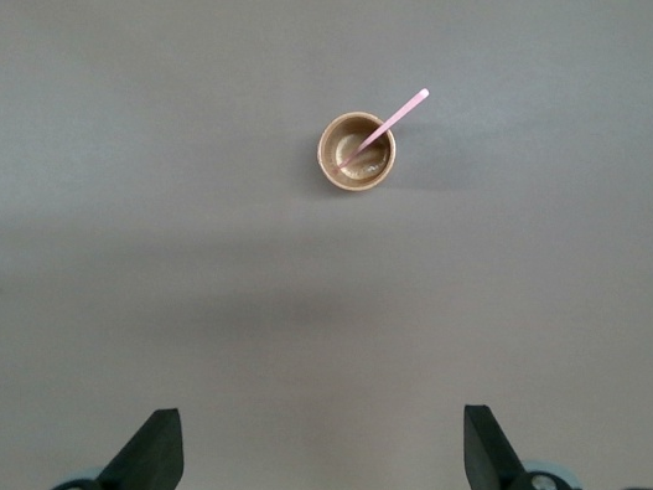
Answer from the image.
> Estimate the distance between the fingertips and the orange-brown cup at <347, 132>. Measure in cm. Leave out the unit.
43.9
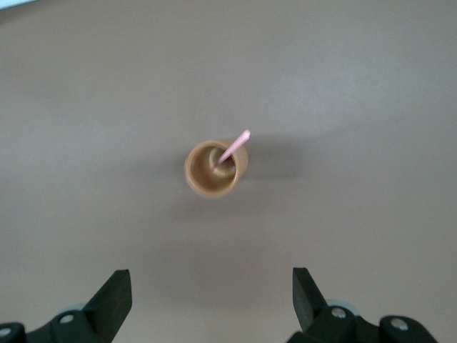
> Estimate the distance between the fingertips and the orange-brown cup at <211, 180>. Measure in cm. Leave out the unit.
32.8
